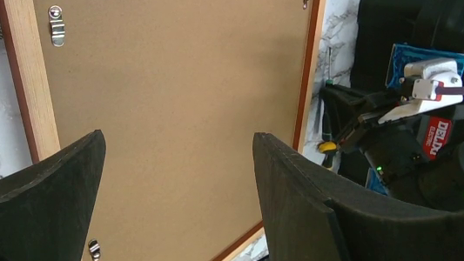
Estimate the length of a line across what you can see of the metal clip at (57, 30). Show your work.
True span ≈ 2.4 cm
Edge pixels: (54, 5), (60, 46)
Apparent span = √((60 - 54)² + (46 - 5)²) = 41 px
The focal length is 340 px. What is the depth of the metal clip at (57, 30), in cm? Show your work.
Depth = focal length · true span / apparent span = 340 · 2.4 / 41 = 19.9 cm
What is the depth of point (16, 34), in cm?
17.9
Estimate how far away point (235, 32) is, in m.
0.317
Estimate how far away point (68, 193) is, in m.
0.103
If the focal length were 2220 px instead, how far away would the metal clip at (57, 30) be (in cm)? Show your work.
Depth = focal length · true span / apparent span = 2220 · 2.4 / 41 = 130.0 cm
